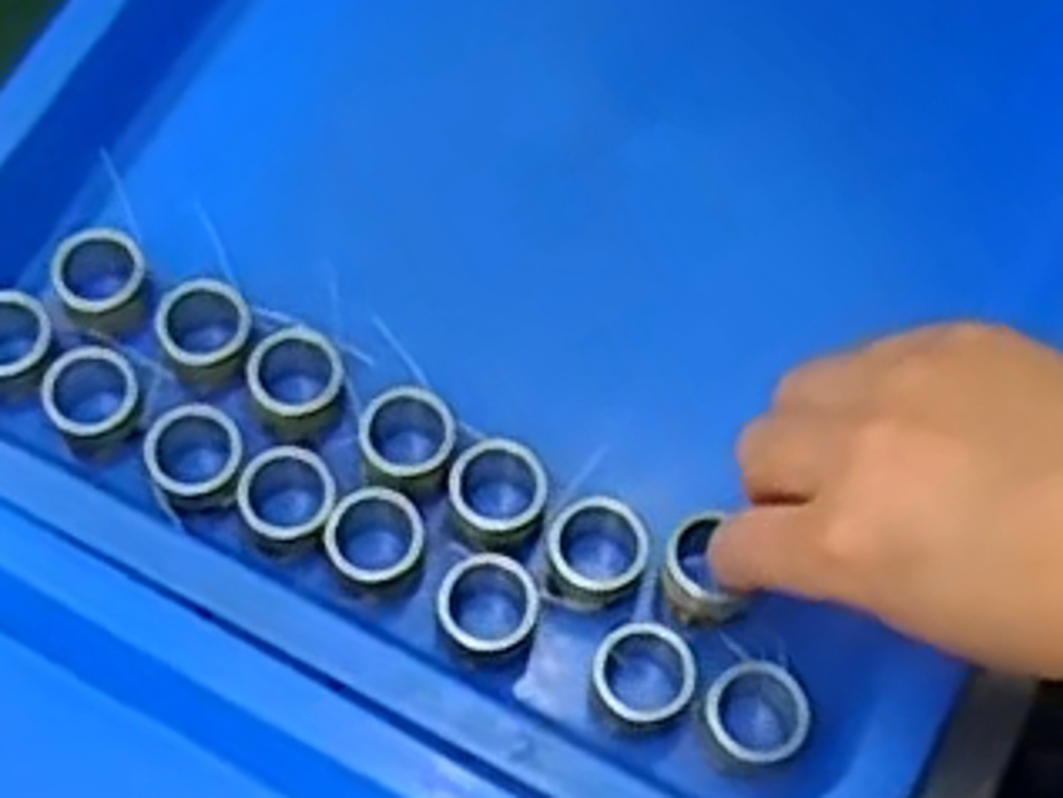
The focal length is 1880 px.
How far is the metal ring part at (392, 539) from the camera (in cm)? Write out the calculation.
Opposite edges: (321, 537), (426, 537)
Real size ≈ 2.7 cm
Apparent size = 426 - 321 = 105 px
Distance = focal length · real size / apparent size = 1880 · 2.7 / 105 = 48.3 cm
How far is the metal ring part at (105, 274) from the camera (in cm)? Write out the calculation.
Opposite edges: (107, 227), (107, 334)
Real size ≈ 3.0 cm
Apparent size = 334 - 227 = 107 px
Distance = focal length · real size / apparent size = 1880 · 3.0 / 107 = 52.7 cm
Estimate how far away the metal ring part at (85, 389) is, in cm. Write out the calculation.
Opposite edges: (39, 395), (143, 395)
Real size ≈ 2.8 cm
Apparent size = 143 - 39 = 104 px
Distance = focal length · real size / apparent size = 1880 · 2.8 / 104 = 50.6 cm
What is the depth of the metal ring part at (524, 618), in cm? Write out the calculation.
Opposite edges: (434, 603), (540, 603)
Real size ≈ 2.7 cm
Apparent size = 540 - 434 = 106 px
Distance = focal length · real size / apparent size = 1880 · 2.7 / 106 = 47.9 cm
